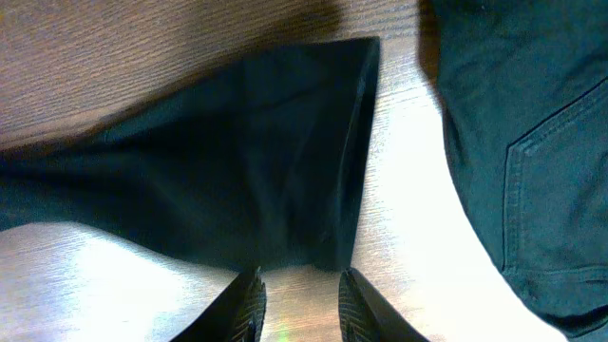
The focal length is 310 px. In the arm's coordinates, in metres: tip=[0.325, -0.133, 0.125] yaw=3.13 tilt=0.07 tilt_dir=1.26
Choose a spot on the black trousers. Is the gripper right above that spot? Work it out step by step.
Black trousers: pixel (522, 81)
Where the gripper would land: (306, 133)
Error right in the image: about 0.125 m
Error up in the image: about 0.038 m
Image right, in the arm's axes = (cos(yaw), sin(yaw)) = (cos(3.13), sin(3.13)) = (-1.000, 0.012)
Image up, in the arm's axes = (-sin(yaw), cos(yaw)) = (-0.012, -1.000)
Move = error right * image right + error up * image up = 0.125 * (-1.000, 0.012) + 0.038 * (-0.012, -1.000) = (-0.125, -0.036) m
Target = tip + move = (0.325, -0.133) + (-0.125, -0.036) = (0.200, -0.169) m
Distance to move = sqrt((-0.125)^2 + (-0.036)^2) = 0.130 m
Lined up (within 0.02 m)? 0.130 >= 0.02, so no
